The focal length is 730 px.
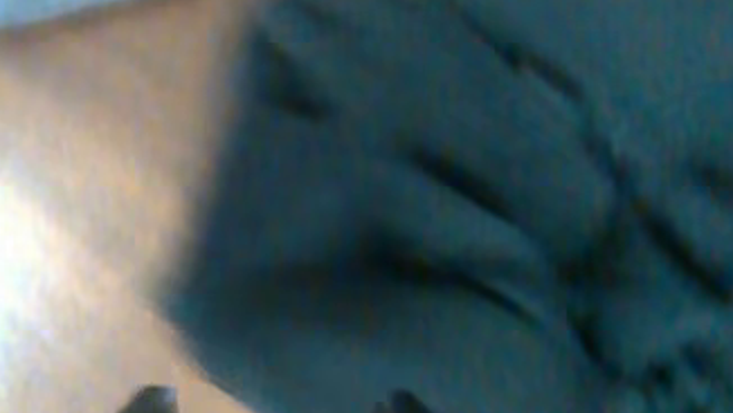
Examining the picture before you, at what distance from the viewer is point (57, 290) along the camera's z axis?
346 mm

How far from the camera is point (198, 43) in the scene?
1.122ft

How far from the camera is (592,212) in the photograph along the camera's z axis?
12.54 inches

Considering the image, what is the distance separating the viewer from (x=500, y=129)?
1.062ft

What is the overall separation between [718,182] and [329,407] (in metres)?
0.18

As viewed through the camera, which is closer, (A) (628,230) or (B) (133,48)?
(A) (628,230)

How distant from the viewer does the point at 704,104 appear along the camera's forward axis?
0.32 metres

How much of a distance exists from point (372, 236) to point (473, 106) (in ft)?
0.24

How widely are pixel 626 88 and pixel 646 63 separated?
13mm

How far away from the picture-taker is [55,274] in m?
0.35

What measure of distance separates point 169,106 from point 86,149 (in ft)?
0.16

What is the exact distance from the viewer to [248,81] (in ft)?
1.11

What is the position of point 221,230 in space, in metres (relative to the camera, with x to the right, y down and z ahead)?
(-0.068, 0.011, 0.337)

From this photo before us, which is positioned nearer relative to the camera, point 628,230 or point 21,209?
point 628,230

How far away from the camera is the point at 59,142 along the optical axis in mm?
349

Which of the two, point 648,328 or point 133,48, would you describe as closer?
point 648,328

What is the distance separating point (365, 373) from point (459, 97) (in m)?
0.13

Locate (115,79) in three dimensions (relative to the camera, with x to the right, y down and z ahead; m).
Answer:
(-0.124, -0.063, 0.346)

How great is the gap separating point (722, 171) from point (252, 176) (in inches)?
7.75

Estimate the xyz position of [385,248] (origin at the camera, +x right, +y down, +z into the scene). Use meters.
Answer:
(0.007, 0.018, 0.328)

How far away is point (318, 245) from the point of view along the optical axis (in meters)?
0.33
